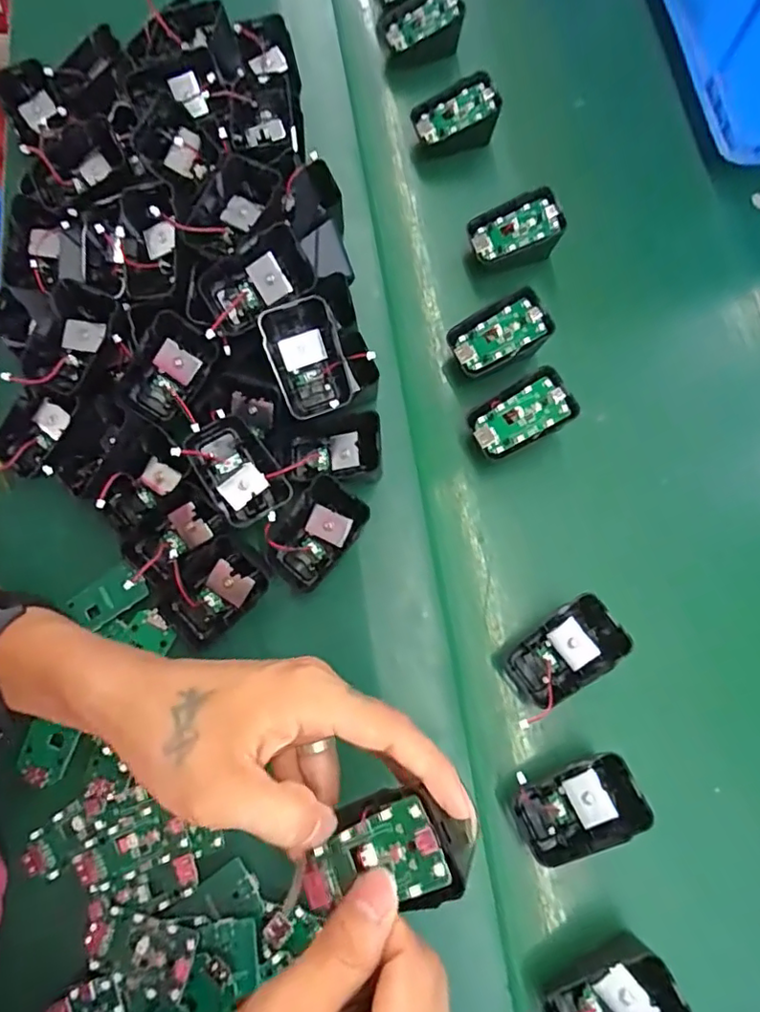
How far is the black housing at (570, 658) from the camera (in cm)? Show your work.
Edges: (518, 693), (612, 617)
Actual span: about 7.4 cm
Span in pixels = sqrt((612 - 518)^2 + (693 - 617)^2) = 121 px
Focal length: about 570 px
Depth = focal length * actual span / span in pixels = 570 * 7.4 / 121 = 34.9 cm
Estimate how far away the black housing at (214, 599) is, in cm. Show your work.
Edges: (171, 622), (250, 555)
Actual span: about 6.5 cm
Span in pixels = sqrt((250 - 171)^2 + (622 - 555)^2) = 104 px
Depth = focal length * actual span / span in pixels = 570 * 6.5 / 104 = 35.6 cm
